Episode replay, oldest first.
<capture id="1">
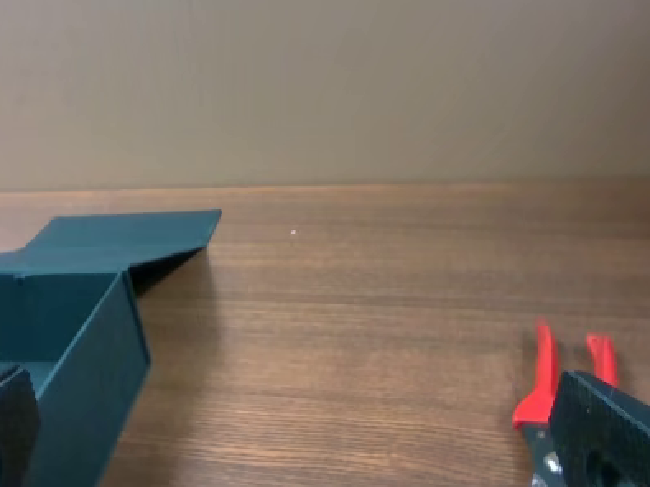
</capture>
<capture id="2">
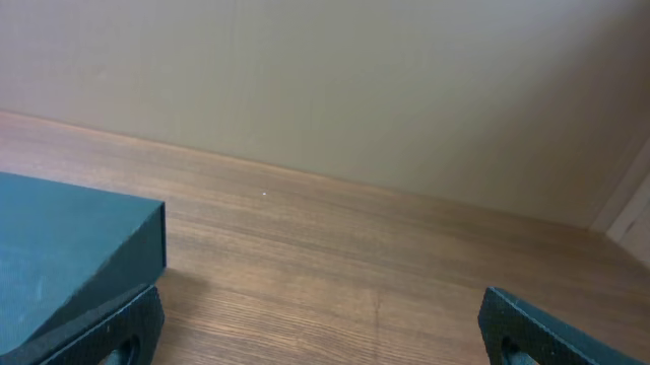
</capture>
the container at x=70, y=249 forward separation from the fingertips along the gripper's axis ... 12 cm
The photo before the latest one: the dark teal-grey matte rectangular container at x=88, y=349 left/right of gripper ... Left
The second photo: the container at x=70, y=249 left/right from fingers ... 18 cm to the left
